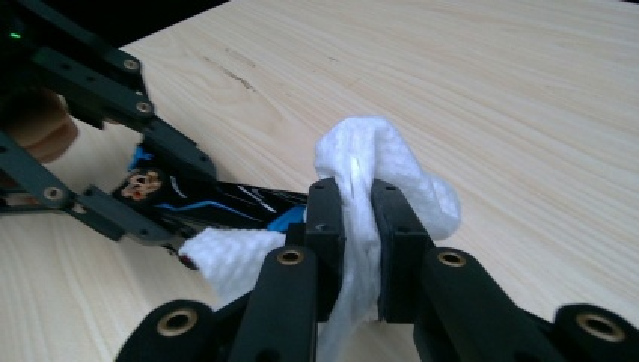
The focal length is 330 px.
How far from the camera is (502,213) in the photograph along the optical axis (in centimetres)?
18.8

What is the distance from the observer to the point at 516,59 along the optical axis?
0.929ft

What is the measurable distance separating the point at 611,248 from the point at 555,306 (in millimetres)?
49

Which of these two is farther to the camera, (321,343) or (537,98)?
(537,98)

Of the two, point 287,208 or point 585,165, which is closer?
point 287,208

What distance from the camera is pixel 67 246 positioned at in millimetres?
208

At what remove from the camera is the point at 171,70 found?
13.41 inches

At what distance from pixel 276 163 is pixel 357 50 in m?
0.161

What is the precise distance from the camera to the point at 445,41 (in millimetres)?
316

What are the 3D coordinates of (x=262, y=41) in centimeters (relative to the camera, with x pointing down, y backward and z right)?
(-15.3, -35.8, -6.1)

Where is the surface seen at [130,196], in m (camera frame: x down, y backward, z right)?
(0.007, -0.141, -0.082)

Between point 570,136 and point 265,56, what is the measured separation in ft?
0.890

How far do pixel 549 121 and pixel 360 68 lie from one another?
15.6 centimetres

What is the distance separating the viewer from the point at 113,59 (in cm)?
15.5

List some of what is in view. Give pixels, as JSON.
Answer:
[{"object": "white wipe", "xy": [377, 174]}]

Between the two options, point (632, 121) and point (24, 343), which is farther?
point (632, 121)

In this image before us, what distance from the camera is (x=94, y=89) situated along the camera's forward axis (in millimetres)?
144

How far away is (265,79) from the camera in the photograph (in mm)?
308
